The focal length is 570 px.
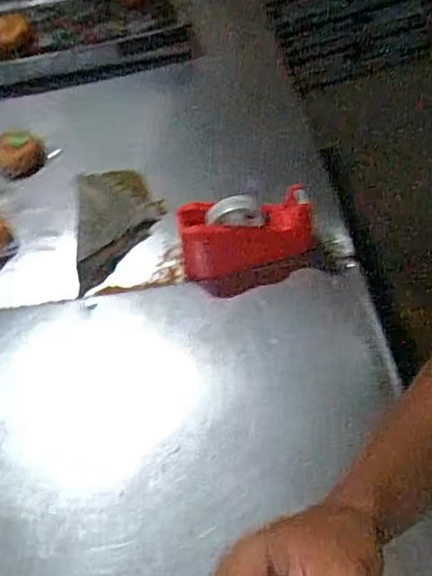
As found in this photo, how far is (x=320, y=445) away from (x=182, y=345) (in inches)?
8.98

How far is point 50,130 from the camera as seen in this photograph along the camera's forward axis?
1.346 meters

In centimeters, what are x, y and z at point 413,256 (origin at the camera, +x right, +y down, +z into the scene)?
(22.4, -3.6, 63.8)

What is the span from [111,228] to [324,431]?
0.457 metres

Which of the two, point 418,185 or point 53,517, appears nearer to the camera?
point 418,185

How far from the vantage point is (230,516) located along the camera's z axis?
656mm

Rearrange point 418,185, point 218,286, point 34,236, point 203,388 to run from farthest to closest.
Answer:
point 34,236 → point 218,286 → point 203,388 → point 418,185

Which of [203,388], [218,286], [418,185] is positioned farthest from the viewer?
[218,286]

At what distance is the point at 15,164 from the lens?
3.438ft

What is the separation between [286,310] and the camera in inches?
32.11

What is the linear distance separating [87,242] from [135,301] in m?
0.134

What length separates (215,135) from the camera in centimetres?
98.4

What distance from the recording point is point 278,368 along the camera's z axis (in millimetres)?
764

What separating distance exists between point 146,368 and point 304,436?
0.231 m

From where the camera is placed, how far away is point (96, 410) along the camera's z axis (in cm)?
75.0

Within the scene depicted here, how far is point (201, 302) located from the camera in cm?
82.4

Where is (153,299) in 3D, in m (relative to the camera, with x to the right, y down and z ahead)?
(-0.093, 0.017, 0.841)

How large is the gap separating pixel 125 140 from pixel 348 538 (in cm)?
120.0

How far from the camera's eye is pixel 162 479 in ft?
2.233

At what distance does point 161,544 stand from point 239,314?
318mm

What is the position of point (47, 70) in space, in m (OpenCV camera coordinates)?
(-0.333, -0.432, 1.140)

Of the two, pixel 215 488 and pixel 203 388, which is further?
pixel 203 388

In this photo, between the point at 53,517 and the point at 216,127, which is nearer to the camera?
the point at 53,517
